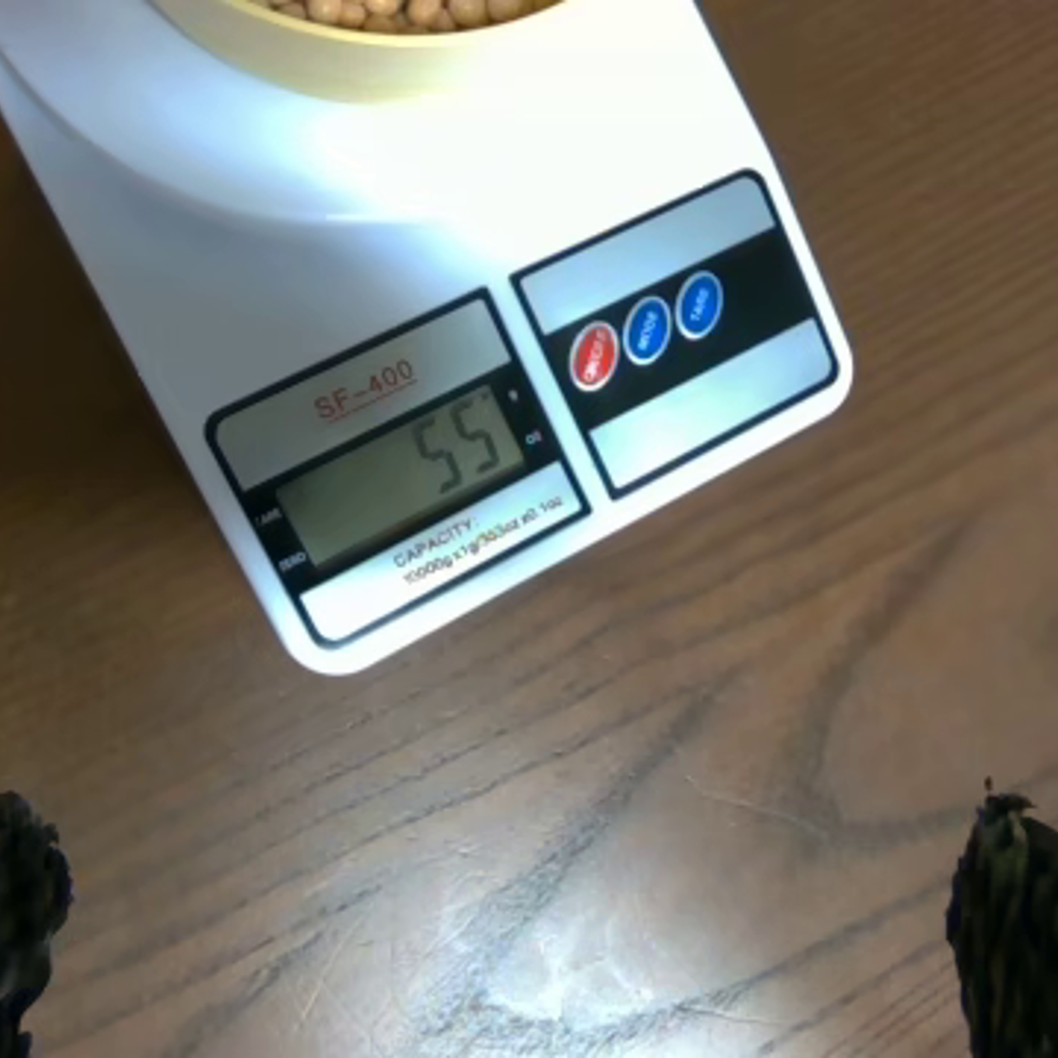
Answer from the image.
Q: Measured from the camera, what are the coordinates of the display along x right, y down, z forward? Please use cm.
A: (-2.4, -1.3, 20.6)
